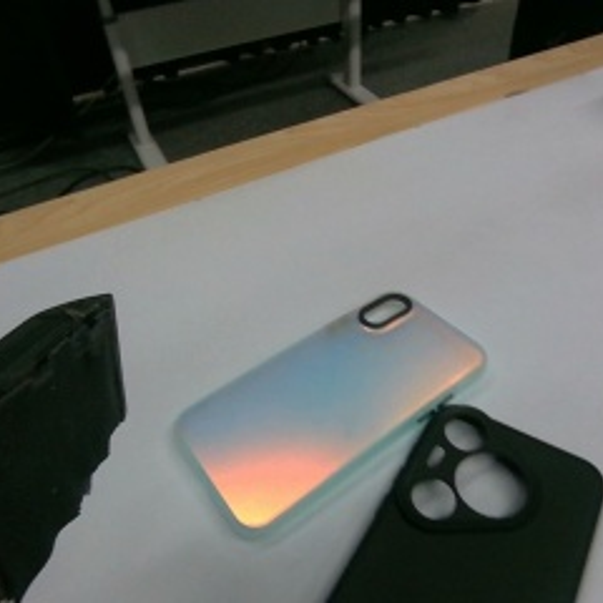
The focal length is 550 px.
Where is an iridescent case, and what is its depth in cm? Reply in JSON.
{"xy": [330, 420], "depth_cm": 26.0}
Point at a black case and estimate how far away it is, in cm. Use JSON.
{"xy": [481, 511], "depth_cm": 22.6}
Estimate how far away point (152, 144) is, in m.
1.670
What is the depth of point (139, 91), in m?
2.021
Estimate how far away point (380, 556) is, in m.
0.206
